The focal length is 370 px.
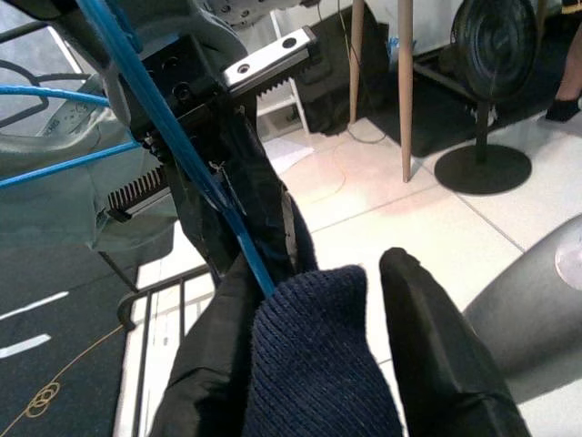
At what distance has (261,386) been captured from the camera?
0.061 m

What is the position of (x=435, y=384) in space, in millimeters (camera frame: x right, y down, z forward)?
(25, 29, 64)

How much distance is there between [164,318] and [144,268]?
0.294m

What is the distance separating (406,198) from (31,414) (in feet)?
4.025

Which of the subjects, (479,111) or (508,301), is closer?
(508,301)

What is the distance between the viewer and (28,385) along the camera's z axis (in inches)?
39.22

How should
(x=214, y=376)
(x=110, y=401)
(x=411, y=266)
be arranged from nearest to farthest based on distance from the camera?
(x=214, y=376), (x=411, y=266), (x=110, y=401)

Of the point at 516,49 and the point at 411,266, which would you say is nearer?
the point at 411,266

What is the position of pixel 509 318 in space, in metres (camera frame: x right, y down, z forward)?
(0.172, 0.078, 0.292)

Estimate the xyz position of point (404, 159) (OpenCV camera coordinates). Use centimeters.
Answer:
(37.9, -20.7, 126.2)

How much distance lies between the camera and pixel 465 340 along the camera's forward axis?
0.218 ft

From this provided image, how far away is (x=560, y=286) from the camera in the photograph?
0.254 meters

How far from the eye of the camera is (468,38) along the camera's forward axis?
1013 mm

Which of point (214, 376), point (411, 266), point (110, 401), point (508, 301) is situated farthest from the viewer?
point (110, 401)

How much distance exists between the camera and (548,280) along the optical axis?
26.2 cm

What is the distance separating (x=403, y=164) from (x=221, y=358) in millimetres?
1292

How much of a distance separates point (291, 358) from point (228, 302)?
0.020 metres

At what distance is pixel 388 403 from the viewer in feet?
0.211

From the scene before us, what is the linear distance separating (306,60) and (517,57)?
3.941ft

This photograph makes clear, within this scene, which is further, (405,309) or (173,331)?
(173,331)

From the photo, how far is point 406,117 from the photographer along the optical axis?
1175mm

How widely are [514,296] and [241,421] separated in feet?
0.956

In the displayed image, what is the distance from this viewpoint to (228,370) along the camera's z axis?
65mm
